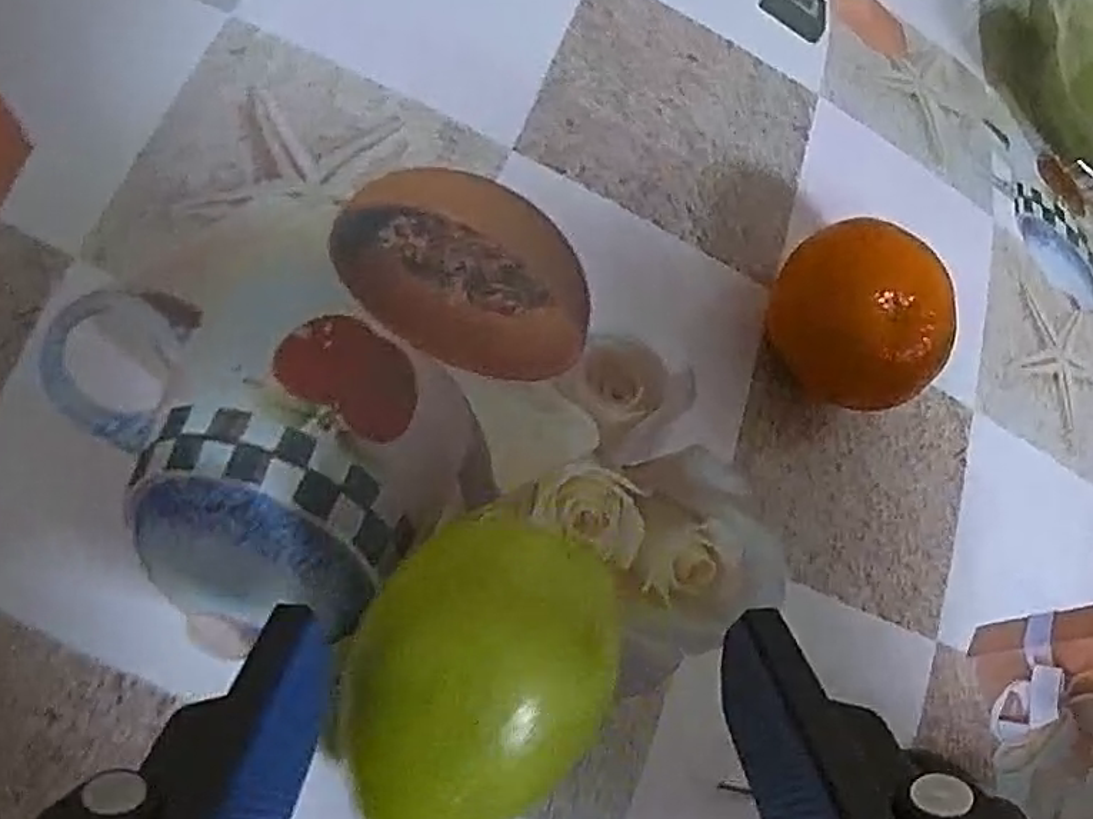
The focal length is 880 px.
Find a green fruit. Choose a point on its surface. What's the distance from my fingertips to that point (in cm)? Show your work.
Where the fingertips would meet: at (516, 621), depth ≈ 13.1 cm
Green fruit: at (482, 668), depth ≈ 12.2 cm
Forward = object depth - fingertip depth = 12.2 - 13.1 = -0.9 cm
Right of the fingertips ≈ -0.5 cm
Down from the fingertips ≈ 0.5 cm
Total distance = sqrt(forward^2 + right^2 + down^2) = sqrt((-0.9)^2 + (-0.5)^2 + 0.5^2) = 1.1 cm
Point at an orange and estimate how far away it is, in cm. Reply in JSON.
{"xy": [862, 299], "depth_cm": 16.3}
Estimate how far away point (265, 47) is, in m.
0.168
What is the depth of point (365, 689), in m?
0.125
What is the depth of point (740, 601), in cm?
17.0
